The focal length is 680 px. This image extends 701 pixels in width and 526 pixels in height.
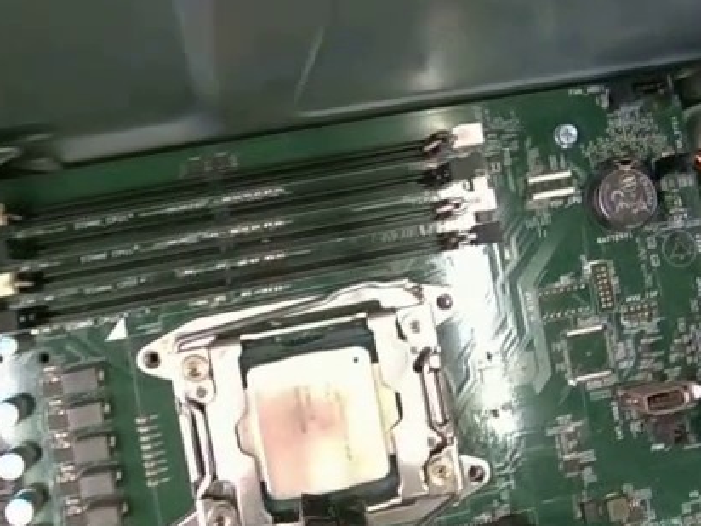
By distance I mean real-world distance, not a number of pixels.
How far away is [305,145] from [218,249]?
0.043m

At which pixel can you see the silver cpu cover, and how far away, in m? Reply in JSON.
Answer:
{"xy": [429, 388], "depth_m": 0.214}

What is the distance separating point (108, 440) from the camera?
0.196 m

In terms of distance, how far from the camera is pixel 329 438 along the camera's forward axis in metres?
0.206

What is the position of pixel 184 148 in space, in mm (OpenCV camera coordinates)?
(-53, -36, 209)

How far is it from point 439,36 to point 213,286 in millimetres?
100

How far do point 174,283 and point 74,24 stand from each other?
10.0 centimetres

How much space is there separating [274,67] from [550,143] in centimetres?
11.0

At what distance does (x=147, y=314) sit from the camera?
205 millimetres

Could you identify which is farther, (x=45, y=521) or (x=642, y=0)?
(x=45, y=521)

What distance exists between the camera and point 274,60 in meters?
0.156

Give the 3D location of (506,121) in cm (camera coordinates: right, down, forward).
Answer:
(5.1, -4.7, 22.8)

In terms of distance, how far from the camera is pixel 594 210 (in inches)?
9.00

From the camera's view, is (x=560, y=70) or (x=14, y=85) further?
(x=560, y=70)

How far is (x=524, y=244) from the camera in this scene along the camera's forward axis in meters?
0.227

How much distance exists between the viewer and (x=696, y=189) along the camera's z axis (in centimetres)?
23.9

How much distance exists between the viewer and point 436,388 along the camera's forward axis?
0.214m
